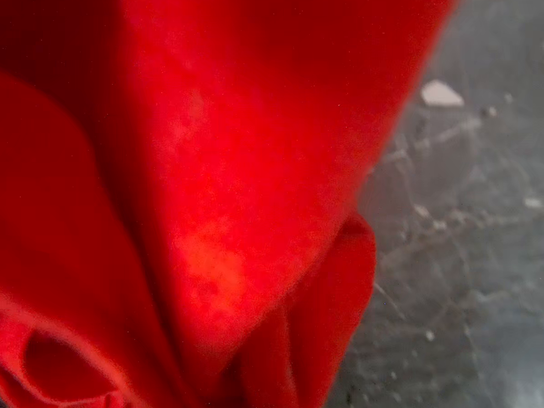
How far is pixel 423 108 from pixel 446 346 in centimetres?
5.8

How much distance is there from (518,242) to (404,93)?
0.043 metres

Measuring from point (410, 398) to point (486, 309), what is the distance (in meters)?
0.032

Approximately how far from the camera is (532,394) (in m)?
0.071

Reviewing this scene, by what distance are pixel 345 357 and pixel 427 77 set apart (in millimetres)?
76

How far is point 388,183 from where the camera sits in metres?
0.082

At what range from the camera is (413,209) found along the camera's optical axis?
0.079 meters

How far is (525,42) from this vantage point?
0.222ft

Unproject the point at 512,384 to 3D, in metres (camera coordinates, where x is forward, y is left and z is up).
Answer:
(0.073, -0.060, -0.042)

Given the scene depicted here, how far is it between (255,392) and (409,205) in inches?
2.41

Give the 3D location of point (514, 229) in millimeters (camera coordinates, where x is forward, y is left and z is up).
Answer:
(71, -57, -6)

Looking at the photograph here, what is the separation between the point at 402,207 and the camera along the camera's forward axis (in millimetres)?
81

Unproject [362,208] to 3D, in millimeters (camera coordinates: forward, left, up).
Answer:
(85, -25, -1)

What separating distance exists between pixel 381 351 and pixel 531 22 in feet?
0.272

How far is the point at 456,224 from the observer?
0.075 metres

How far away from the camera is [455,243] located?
76mm

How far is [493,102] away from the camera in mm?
71

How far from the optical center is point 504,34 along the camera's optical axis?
6.9 centimetres
